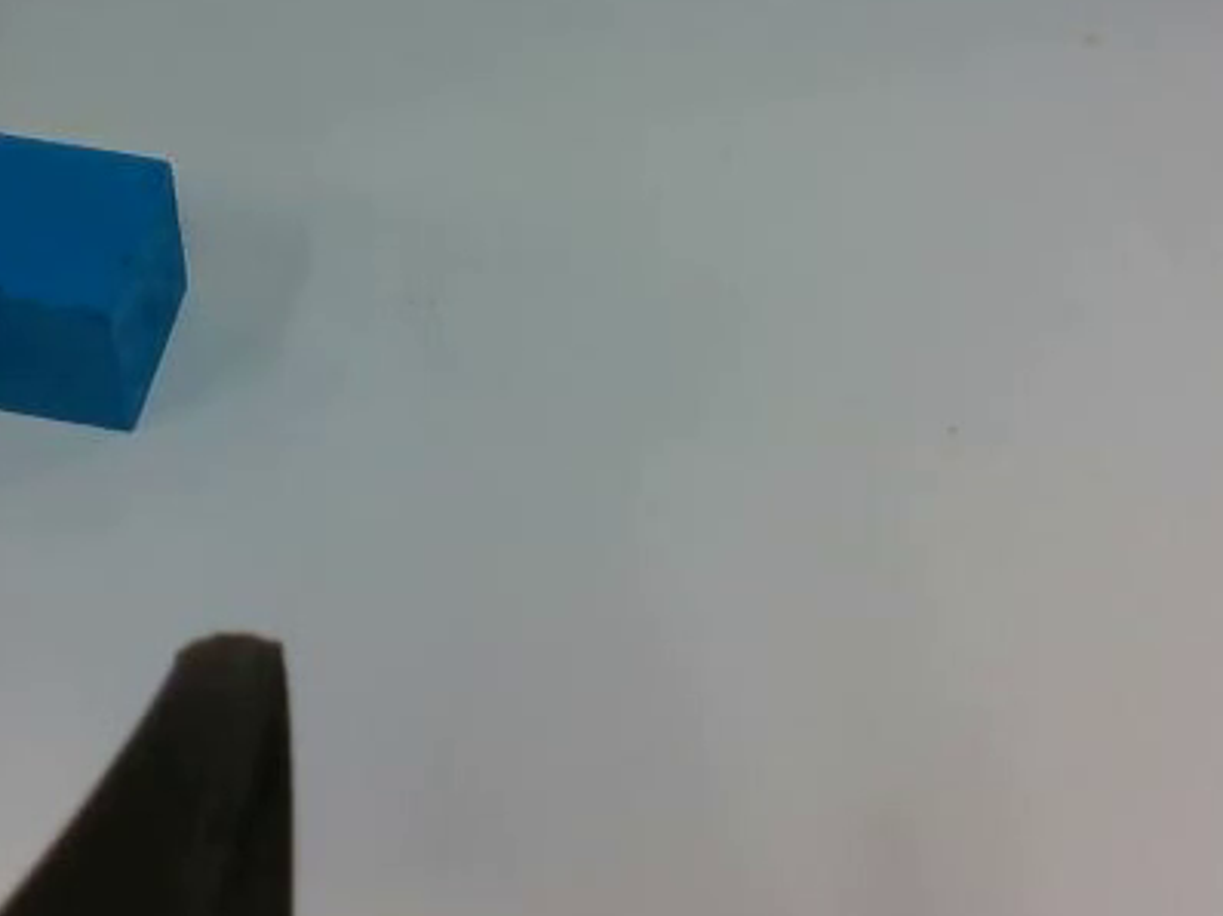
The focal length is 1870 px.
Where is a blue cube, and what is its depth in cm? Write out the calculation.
Pixel: (47, 281)
Edge pixels: (25, 412), (70, 146)
Size in the image = √((70 - 25)² + (412 - 146)²) = 270 px
Physical size ≈ 6.7 cm
Depth = focal length × physical size / size in the image = 1870 × 6.7 / 270 = 46.4 cm
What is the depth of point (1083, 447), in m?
0.462
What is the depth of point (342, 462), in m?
0.461
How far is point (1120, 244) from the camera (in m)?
0.503
